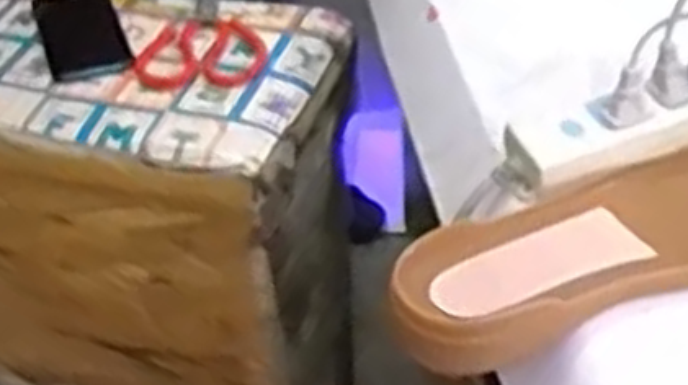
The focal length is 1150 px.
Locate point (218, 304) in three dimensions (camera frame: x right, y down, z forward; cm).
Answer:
(-11.3, 10.1, 103.0)

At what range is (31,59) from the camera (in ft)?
3.411

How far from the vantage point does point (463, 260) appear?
2.116 ft

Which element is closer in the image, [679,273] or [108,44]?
[679,273]

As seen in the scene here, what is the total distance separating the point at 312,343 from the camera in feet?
4.017

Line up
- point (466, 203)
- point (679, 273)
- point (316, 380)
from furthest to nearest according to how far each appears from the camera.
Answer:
1. point (316, 380)
2. point (466, 203)
3. point (679, 273)

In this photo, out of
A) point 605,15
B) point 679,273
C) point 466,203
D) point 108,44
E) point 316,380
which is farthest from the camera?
point 316,380

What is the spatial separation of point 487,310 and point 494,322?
0.035 feet

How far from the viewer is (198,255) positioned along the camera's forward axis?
999 millimetres

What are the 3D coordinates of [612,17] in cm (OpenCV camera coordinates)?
(20.8, -13.7, 89.9)

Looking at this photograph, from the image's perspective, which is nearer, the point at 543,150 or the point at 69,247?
the point at 543,150

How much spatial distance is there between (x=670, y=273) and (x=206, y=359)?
0.556 metres

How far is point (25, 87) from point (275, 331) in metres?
0.320

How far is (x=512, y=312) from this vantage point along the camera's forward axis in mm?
612

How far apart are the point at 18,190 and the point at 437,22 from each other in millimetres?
413

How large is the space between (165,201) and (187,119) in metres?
0.072

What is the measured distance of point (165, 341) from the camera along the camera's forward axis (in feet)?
3.607

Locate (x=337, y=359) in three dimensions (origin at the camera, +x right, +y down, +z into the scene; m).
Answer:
(-0.008, 0.193, 1.332)

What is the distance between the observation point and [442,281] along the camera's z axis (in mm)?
630

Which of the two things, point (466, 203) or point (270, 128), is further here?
point (270, 128)

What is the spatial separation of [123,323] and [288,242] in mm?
194

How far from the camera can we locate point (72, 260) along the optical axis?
106.6 cm

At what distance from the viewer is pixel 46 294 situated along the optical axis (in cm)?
111.5
